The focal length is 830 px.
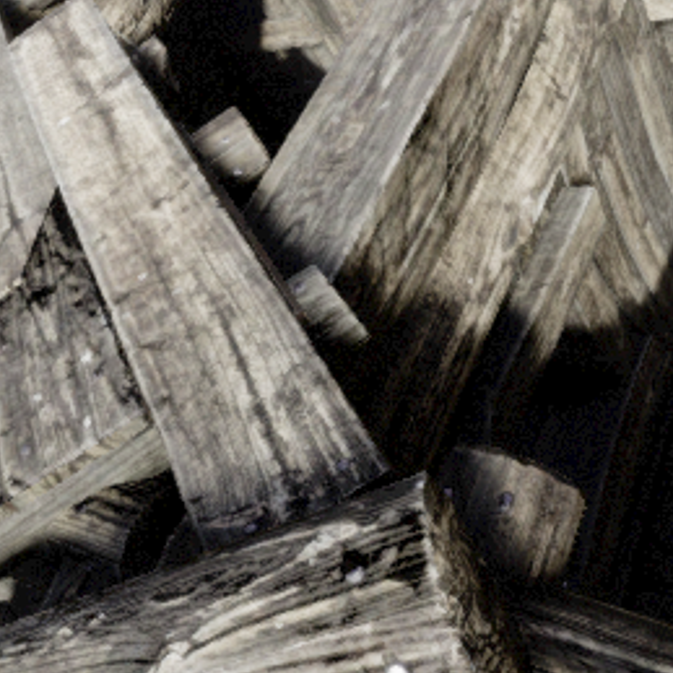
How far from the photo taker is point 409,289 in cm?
240

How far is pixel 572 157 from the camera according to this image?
3.42 meters

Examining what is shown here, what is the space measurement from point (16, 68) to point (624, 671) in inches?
104

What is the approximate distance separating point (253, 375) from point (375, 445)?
1.09ft

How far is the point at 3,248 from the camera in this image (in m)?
2.39

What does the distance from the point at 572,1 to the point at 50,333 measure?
212 centimetres

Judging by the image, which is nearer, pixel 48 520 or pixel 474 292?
pixel 48 520

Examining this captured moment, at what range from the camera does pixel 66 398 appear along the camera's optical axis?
191cm

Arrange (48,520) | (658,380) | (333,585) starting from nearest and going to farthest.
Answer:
(333,585)
(48,520)
(658,380)

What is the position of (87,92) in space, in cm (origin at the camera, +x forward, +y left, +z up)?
(262, 82, 79)

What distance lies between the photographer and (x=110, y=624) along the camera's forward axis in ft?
4.14

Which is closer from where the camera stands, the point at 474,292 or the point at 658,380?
the point at 474,292

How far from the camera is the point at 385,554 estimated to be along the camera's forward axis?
3.77 feet

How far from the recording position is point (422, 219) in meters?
2.41

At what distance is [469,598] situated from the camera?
119 cm

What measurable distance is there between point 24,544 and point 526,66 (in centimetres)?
216

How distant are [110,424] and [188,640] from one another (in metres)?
0.72

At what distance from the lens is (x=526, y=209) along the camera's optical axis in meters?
2.77

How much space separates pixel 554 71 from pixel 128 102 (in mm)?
1419

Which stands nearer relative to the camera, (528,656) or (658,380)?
(528,656)

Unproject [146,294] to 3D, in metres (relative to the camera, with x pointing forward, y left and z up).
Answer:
(1.97, 0.47, 0.10)

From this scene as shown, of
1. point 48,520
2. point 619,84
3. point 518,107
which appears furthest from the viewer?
point 619,84

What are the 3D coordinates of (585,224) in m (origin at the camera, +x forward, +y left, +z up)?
(3.32, -0.90, 0.41)
